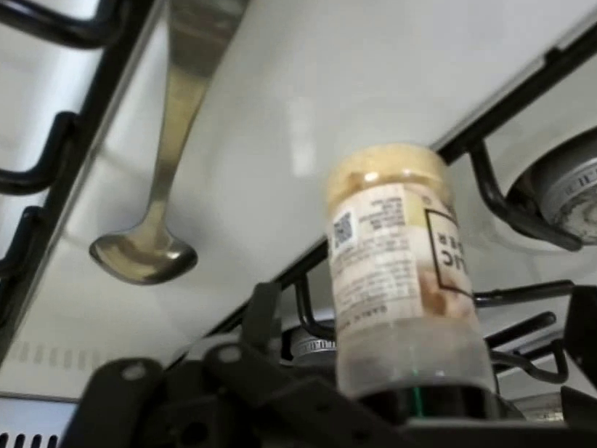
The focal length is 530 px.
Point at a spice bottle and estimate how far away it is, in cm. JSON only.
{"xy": [408, 335], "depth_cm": 14.6}
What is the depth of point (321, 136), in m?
0.17
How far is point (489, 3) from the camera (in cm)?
13.6
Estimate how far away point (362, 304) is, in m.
0.16
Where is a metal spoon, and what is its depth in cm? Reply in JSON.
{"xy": [144, 255], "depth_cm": 21.3}
